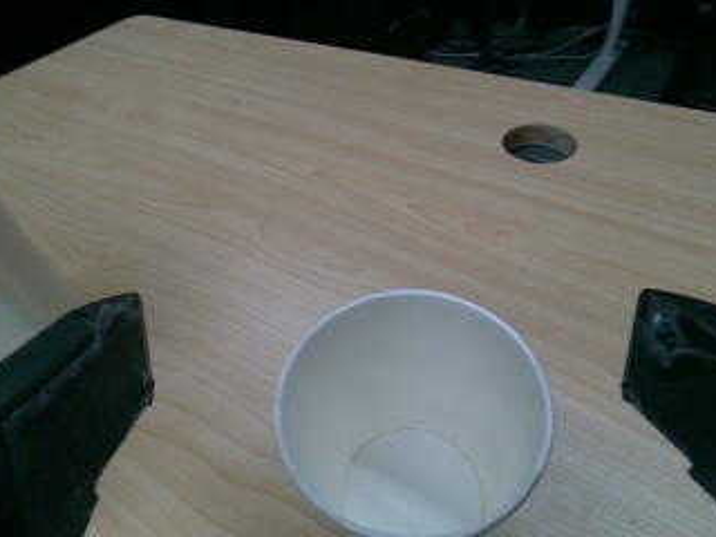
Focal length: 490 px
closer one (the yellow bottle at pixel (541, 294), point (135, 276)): not in view
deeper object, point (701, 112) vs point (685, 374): point (701, 112)
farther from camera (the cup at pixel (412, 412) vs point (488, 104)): point (488, 104)
